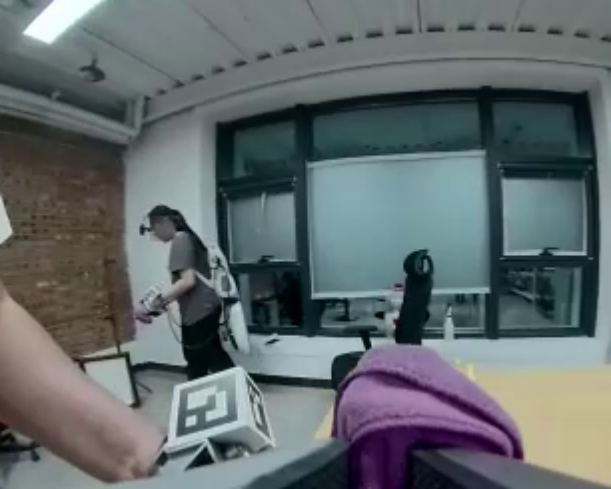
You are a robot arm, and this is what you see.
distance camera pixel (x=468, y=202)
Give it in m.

2.23 m

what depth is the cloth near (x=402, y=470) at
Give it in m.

0.08 m

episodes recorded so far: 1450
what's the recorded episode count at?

1450 episodes

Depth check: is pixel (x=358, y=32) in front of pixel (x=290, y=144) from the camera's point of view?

yes

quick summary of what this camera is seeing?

A gripper holds a purple cloth by a yellow tabletop, with a bare arm and a marker cube at left and a person wearing a backpack near big dark-framed windows behind.

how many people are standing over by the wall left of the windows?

one

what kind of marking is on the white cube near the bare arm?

a black and white square fiducial-style marker

